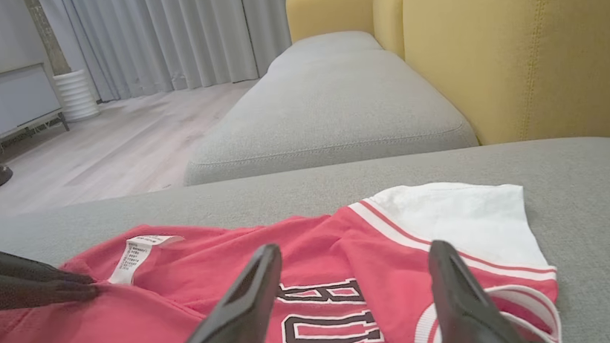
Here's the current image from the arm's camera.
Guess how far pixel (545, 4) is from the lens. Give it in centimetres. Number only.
50

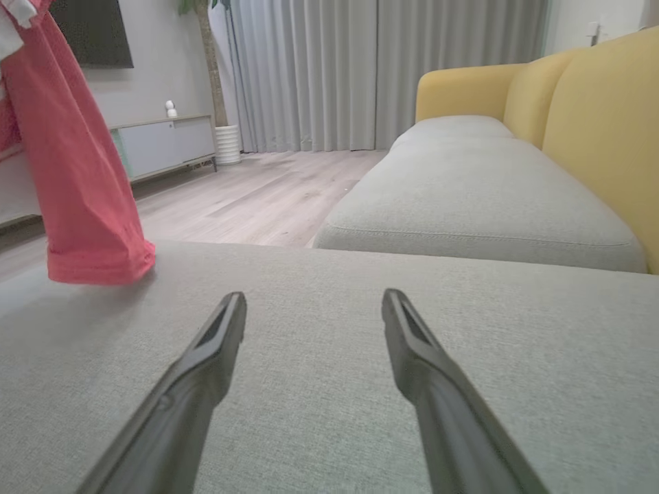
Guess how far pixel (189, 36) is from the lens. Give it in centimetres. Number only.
317

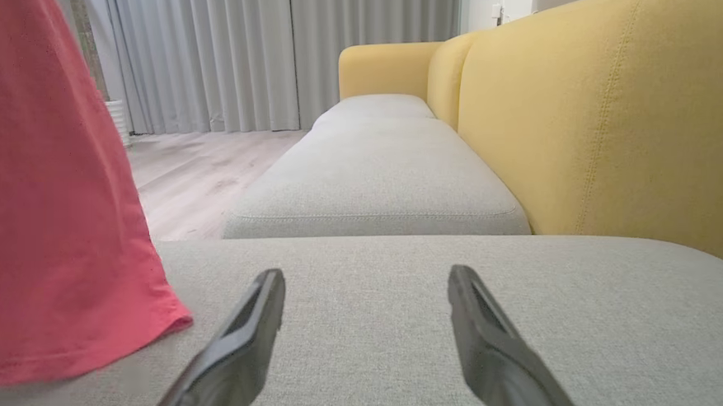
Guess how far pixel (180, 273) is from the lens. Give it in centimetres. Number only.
41

